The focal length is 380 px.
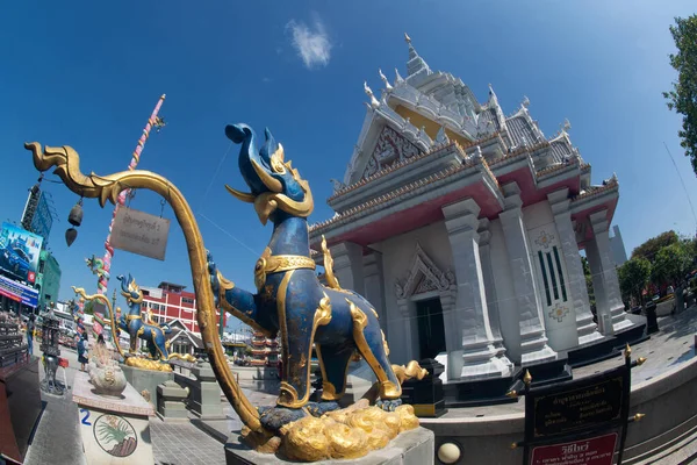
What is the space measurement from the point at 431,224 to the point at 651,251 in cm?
4113

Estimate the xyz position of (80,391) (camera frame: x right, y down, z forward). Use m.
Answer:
(-2.40, 1.42, 3.42)

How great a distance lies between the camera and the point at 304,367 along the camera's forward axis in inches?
99.3

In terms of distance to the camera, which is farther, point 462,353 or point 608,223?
point 608,223

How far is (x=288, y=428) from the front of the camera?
2180 millimetres

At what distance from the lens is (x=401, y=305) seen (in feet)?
40.3

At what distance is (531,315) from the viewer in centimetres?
1013

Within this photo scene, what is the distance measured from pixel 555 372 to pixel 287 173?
8869 millimetres

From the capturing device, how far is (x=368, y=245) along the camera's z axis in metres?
13.2

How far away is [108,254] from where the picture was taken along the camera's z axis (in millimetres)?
17281

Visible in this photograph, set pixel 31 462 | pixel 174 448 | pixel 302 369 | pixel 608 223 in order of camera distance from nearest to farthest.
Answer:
pixel 302 369 < pixel 31 462 < pixel 174 448 < pixel 608 223

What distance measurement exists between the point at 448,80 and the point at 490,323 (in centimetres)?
1018

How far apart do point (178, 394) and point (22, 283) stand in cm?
4504

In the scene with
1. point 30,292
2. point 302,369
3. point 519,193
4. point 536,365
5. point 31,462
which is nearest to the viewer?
point 302,369

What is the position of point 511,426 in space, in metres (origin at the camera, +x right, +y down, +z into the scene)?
(1.47, 1.74, 3.44)

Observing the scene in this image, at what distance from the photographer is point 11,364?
208 inches

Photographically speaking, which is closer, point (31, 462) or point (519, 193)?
point (31, 462)

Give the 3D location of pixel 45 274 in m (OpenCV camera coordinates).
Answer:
(-42.83, 6.00, 53.94)

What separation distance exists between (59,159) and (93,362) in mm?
4526

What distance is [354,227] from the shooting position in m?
11.5

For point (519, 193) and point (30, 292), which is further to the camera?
point (30, 292)

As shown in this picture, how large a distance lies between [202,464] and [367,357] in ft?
10.1

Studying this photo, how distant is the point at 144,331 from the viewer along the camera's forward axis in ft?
35.5
